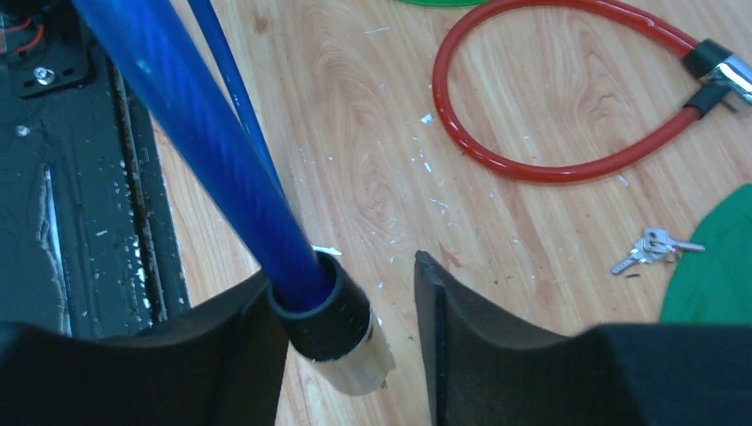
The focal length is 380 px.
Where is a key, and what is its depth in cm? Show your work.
Position in the image: (659, 243)
Edges: (643, 239), (698, 244)
Span in the image = √((698 − 643)² + (244 − 239)²) = 55 px
Physical span ≈ 4.0 cm
Depth = focal length × physical span / span in the image = 380 × 4.0 / 55 = 27.6 cm
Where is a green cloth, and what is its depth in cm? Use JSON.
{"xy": [708, 293], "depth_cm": 27.1}
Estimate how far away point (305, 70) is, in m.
0.330
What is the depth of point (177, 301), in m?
0.303
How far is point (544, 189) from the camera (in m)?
0.299
